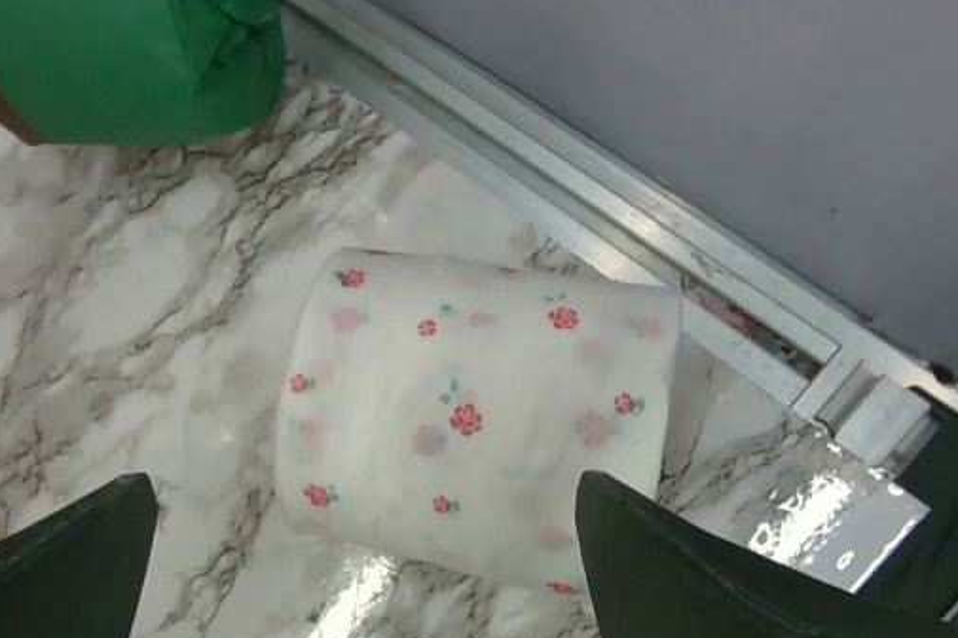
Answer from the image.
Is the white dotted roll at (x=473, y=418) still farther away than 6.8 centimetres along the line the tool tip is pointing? nope
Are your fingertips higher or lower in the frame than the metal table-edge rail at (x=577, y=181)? The fingertips are lower in the frame.
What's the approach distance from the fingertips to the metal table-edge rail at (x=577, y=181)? 20.8 centimetres in the pointing direction.
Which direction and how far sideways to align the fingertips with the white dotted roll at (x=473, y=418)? 3.0 centimetres right or so.
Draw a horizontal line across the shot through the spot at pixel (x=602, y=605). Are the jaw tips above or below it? The jaw tips appear above the spot at pixel (x=602, y=605) in the shot.
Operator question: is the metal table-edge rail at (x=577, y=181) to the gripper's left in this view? nope
